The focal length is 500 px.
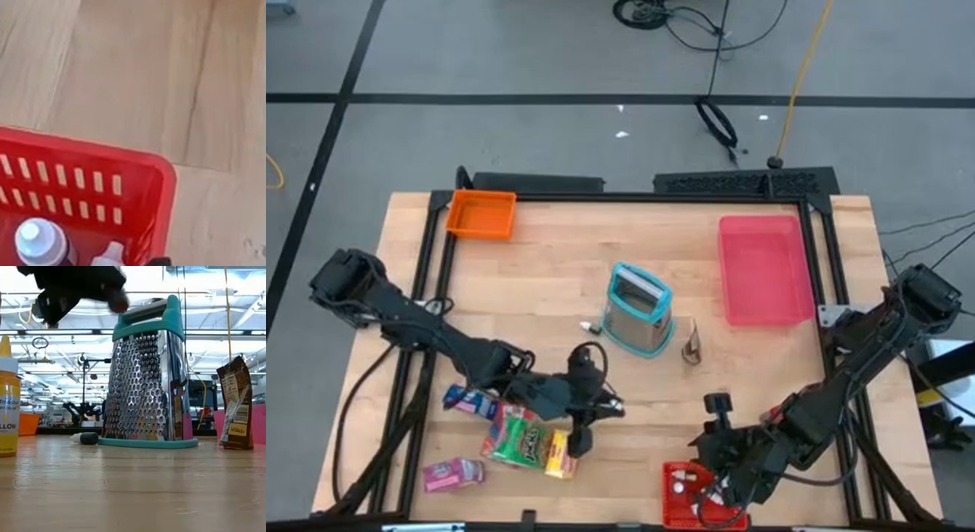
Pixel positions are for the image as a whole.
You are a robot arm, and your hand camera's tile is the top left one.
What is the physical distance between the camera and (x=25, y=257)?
0.175 meters

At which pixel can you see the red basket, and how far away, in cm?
(7, 173), 19.5 cm

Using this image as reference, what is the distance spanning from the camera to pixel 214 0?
27.3cm

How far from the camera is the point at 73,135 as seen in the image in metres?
0.239

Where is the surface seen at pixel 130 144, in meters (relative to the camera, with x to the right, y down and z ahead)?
(-0.001, 0.006, 0.236)

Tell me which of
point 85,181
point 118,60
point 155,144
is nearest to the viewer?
point 85,181

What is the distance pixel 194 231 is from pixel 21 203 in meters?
0.075

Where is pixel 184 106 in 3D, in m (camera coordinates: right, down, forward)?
(0.026, -0.013, 0.245)

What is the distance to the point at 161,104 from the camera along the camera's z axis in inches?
9.67

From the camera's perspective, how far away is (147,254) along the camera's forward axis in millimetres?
161

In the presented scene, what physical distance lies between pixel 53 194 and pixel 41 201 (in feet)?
0.035

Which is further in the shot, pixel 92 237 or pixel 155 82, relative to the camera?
pixel 155 82

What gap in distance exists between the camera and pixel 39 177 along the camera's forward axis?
0.192 metres

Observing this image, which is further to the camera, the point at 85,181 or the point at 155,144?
the point at 155,144

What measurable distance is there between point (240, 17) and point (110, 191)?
131mm

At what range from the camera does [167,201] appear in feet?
0.538

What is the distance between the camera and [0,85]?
0.826 ft

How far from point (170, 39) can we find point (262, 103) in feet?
0.188
